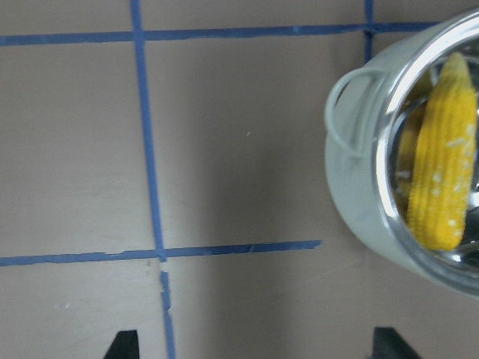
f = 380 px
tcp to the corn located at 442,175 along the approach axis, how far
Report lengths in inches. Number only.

7

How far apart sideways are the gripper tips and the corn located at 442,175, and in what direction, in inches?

right by 7

